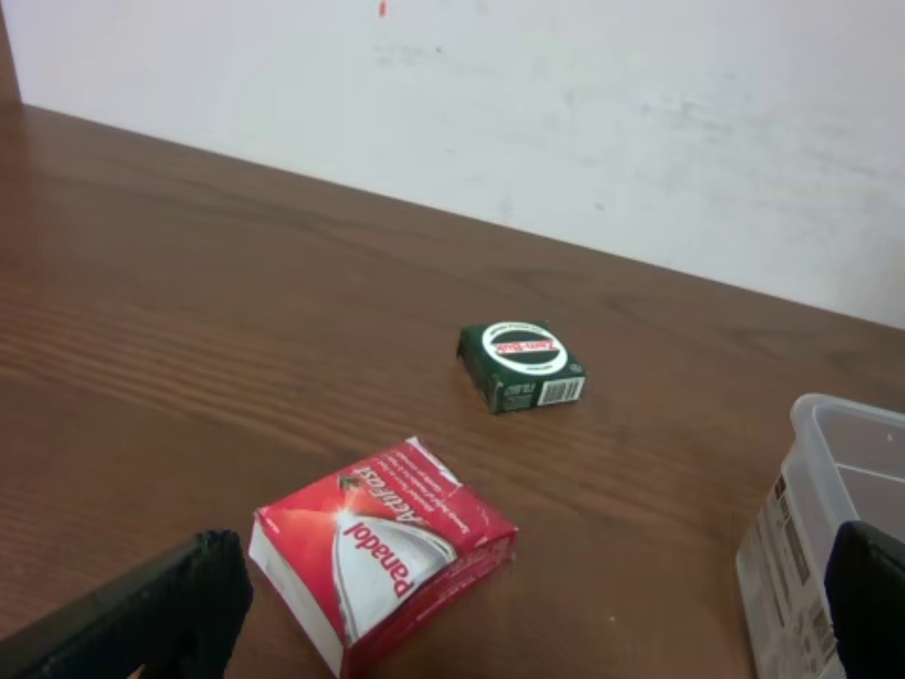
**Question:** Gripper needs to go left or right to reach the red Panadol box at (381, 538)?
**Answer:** left

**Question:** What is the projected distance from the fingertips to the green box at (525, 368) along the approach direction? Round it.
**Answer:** 26 centimeters

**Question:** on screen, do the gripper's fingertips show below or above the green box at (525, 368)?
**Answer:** below

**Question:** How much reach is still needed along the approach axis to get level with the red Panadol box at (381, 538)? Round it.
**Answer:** 11 centimeters

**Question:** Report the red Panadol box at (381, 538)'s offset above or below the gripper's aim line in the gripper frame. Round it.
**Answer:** down 10 centimeters

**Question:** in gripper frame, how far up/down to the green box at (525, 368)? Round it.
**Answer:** down 11 centimeters

